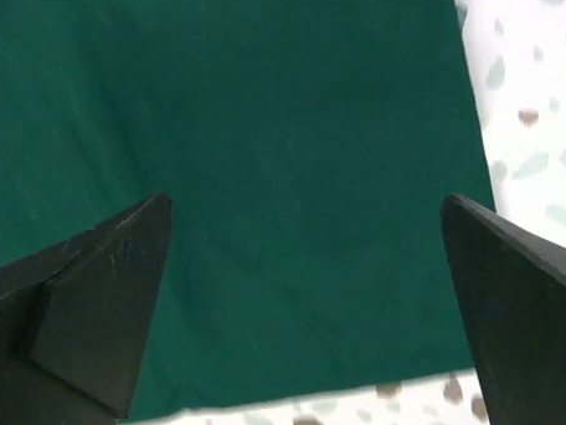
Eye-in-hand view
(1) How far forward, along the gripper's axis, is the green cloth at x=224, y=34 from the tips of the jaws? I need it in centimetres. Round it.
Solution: 12
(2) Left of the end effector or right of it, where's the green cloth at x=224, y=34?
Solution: left
